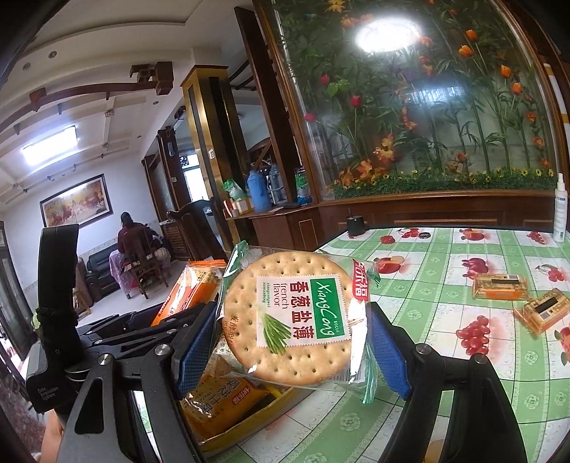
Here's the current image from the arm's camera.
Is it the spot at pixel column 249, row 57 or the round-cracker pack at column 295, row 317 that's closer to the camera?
Pretty sure it's the round-cracker pack at column 295, row 317.
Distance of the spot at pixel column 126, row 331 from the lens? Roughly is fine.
It's roughly 15 centimetres from the lens.
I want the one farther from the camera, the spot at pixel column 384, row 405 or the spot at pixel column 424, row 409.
The spot at pixel column 384, row 405 is further away.
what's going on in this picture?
a black gripper is holding a clear pack of round crackers over a table with a fruit-patterned cloth, with other snack packs around and a person sitting in the background.
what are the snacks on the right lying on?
they're on a table covered with a green and white checked cloth with fruit prints.
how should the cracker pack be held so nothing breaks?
gently by the sides, without squeezing hard
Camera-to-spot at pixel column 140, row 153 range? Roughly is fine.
405 centimetres.
